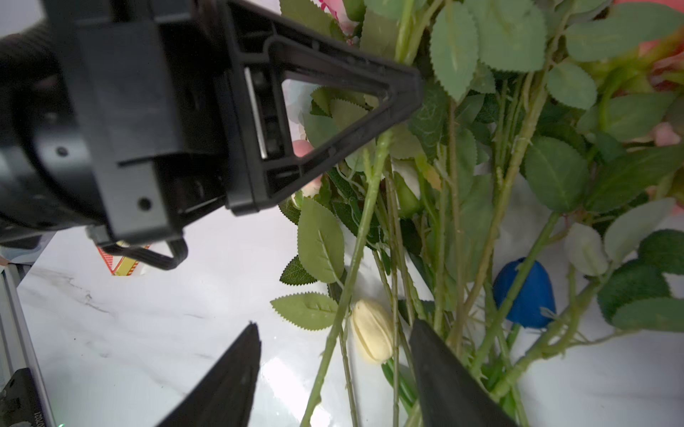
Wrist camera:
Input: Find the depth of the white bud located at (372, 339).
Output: It's about 6.9 inches away.
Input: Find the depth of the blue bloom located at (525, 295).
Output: It's about 6.0 inches away.
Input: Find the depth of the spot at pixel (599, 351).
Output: It's about 6.2 inches away.
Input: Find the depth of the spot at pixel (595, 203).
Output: It's about 5.6 inches away.
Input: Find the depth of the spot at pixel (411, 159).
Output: It's about 7.5 inches away.
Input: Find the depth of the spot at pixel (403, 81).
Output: It's about 3.9 inches away.
